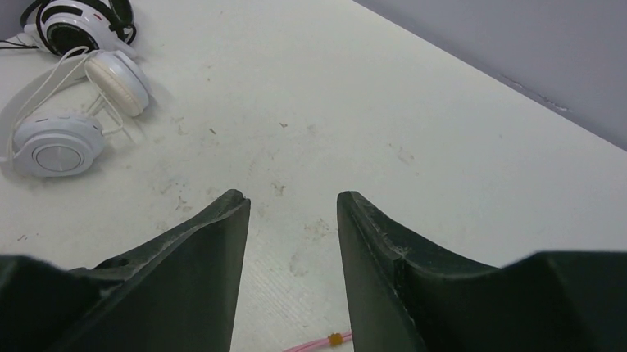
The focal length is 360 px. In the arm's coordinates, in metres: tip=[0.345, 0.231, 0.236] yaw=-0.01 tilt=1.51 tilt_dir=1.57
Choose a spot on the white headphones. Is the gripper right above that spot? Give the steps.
White headphones: pixel (52, 143)
Spot straight below the gripper: (297, 318)
Offset right in the picture ≈ -0.262 m
Offset up in the picture ≈ 0.157 m
Picture right, in the arm's axes = (cos(yaw), sin(yaw)) = (cos(-0.01), sin(-0.01)) = (1.000, -0.010)
Picture up, in the arm's axes = (-sin(yaw), cos(yaw)) = (0.010, 1.000)
Move = offset right × picture right + offset up × picture up = -0.262 × (1.000, -0.010) + 0.157 × (0.010, 1.000) = (-0.260, 0.160) m
Goal = tip + move = (0.345, 0.231) + (-0.260, 0.160) = (0.085, 0.391) m
Distance to move = √((-0.260)² + 0.160²) = 0.305 m
Lined up (within 0.02 m)? 0.305 ≥ 0.02, so no
